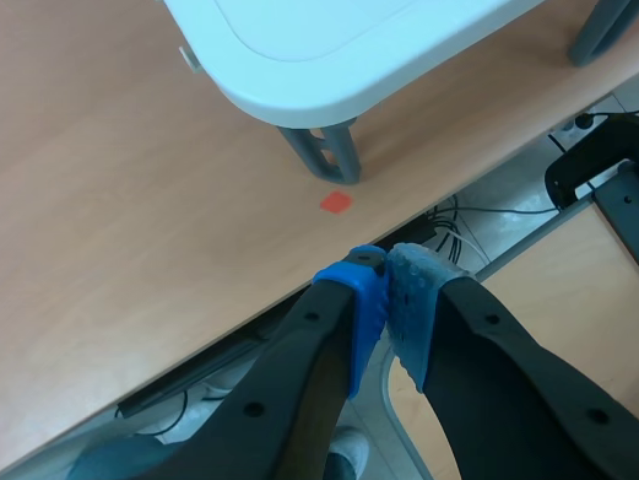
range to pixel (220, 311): 455 mm.
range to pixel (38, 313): 485 mm.
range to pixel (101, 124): 499 mm.
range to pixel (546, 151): 1029 mm.
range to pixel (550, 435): 66 mm.
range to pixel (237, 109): 476 mm.
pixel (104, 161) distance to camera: 493 mm.
